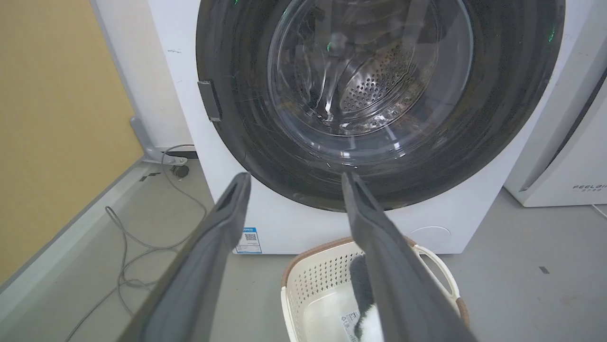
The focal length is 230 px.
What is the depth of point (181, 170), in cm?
100.3
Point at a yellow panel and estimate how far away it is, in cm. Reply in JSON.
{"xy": [52, 123], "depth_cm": 65.3}
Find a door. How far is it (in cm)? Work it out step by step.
Location: (512, 109)
Edges: (204, 105), (535, 105)
Apparent size = 535 − 204 = 331 px
Actual size ≈ 48.7 cm
Distance = focal length × actual size / apparent size = 230 × 48.7 / 331 = 33.8 cm
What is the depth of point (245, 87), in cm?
35.8
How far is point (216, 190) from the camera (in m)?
0.498
